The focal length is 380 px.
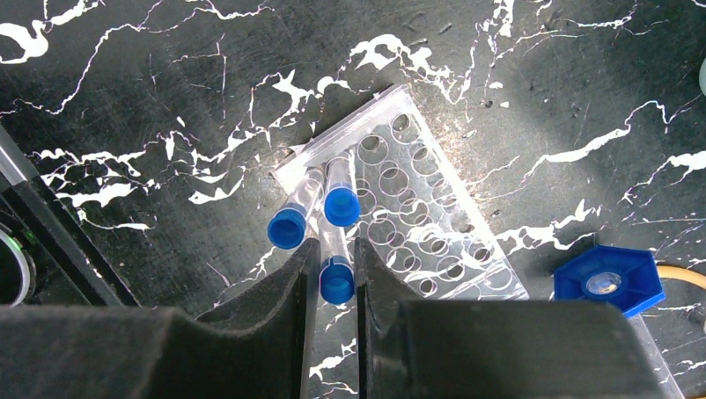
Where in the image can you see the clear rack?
(413, 217)

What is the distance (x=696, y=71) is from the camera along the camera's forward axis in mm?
204

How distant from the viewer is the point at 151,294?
244 mm

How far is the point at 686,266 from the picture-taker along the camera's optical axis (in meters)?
0.237

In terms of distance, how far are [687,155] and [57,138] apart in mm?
361

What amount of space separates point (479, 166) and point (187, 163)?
16.7 cm

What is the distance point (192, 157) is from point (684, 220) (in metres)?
0.296

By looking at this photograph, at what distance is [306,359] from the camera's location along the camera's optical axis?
4.59 inches

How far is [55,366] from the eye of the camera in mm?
30

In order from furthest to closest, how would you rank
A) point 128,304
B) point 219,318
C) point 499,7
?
point 128,304 → point 499,7 → point 219,318

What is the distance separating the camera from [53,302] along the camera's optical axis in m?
0.241

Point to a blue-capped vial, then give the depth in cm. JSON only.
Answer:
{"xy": [336, 280], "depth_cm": 13.0}

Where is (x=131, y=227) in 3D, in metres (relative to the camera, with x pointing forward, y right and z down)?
(0.230, -0.134, 0.017)

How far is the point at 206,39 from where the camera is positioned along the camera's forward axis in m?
0.200

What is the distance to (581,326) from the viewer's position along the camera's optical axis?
3.2 centimetres

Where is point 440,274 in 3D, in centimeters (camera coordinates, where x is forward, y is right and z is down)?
(23.8, 5.5, 4.7)

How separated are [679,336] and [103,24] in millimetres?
399

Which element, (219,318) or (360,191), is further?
(360,191)

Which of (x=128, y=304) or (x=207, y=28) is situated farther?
(x=128, y=304)
